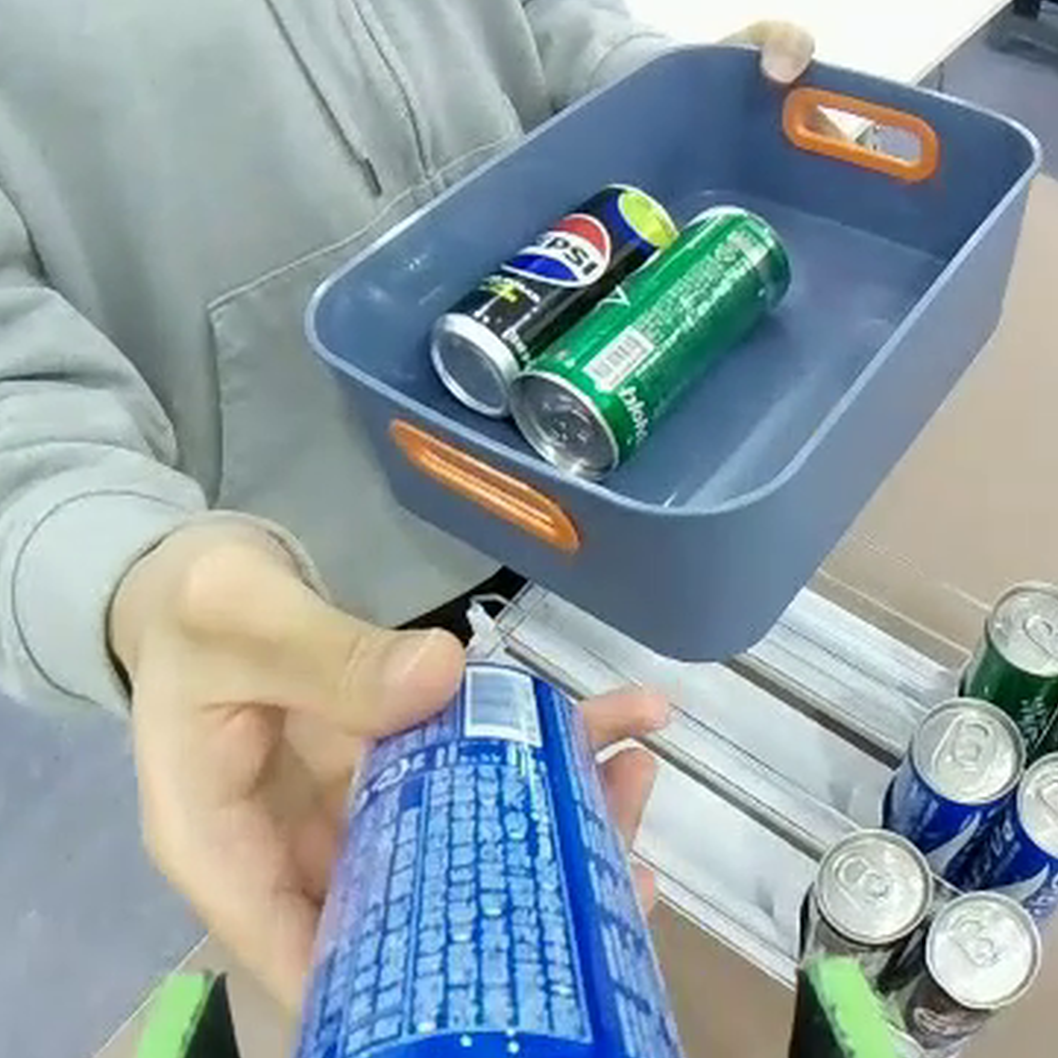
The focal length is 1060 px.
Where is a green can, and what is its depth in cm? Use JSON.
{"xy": [593, 397], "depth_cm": 37.0}
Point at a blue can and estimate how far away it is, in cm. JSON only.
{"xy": [959, 772], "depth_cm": 43.7}
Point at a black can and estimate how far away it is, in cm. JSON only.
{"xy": [575, 265], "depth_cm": 41.3}
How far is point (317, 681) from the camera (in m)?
0.23
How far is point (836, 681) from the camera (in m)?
0.61
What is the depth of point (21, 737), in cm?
180.1
